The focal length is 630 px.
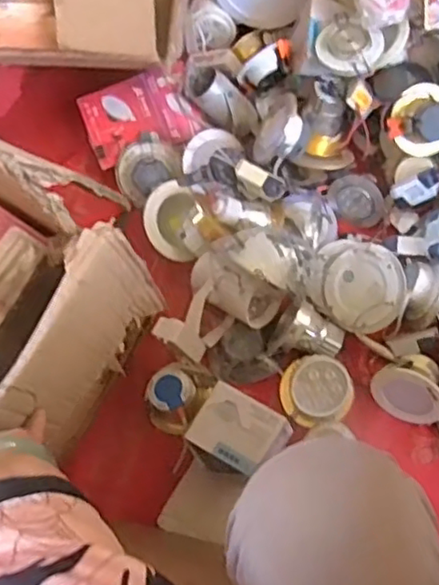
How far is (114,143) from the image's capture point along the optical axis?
37.64 inches

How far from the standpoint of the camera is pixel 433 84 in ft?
2.664

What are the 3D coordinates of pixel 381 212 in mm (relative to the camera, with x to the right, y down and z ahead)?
(231, -112, 870)

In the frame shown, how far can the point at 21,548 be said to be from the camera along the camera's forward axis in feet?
1.136

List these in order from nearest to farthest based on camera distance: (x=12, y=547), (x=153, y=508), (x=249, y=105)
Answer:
1. (x=12, y=547)
2. (x=153, y=508)
3. (x=249, y=105)

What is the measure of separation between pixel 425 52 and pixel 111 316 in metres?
0.572

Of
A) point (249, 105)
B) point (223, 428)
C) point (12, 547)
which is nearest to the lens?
point (12, 547)

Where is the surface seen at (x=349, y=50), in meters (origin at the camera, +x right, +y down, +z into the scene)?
(0.175, -0.314, 0.824)

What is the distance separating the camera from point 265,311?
84.5cm

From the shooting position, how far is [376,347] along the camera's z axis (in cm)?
81.0

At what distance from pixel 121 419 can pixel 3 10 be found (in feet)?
1.666

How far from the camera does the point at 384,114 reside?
0.823 m

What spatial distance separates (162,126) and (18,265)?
0.286 meters

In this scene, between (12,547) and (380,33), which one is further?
(380,33)

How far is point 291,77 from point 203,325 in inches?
14.61

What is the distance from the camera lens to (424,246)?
0.780 meters

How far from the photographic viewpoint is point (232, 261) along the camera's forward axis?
2.599ft

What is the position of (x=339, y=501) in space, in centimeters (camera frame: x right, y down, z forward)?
(7.0, 12.2, 35.2)

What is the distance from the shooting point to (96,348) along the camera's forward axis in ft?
2.119

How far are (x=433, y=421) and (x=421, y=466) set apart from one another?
60 millimetres

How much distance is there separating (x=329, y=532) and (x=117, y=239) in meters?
0.334

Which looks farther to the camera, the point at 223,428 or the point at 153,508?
the point at 153,508
